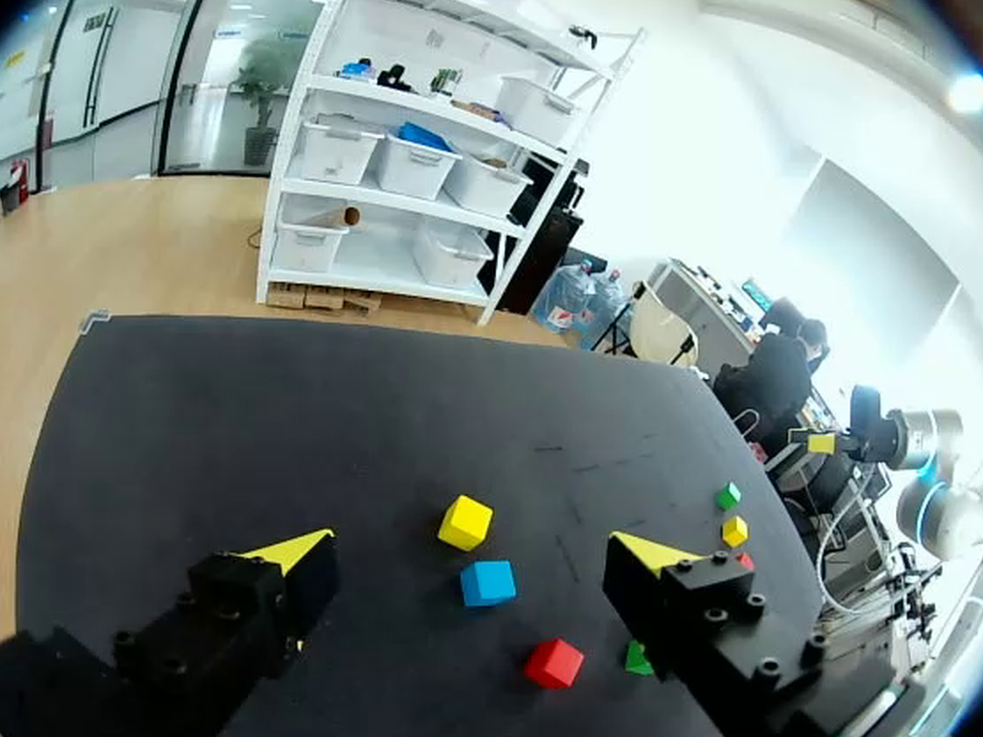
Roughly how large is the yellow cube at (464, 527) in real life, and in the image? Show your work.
Real size ≈ 4.1 cm
Endpoints: (455, 547), (477, 502)
Apparent size = √((477 - 455)² + (547 - 502)²) = 50 px
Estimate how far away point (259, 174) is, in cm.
219.8
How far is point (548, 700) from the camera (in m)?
0.22
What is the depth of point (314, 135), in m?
0.96
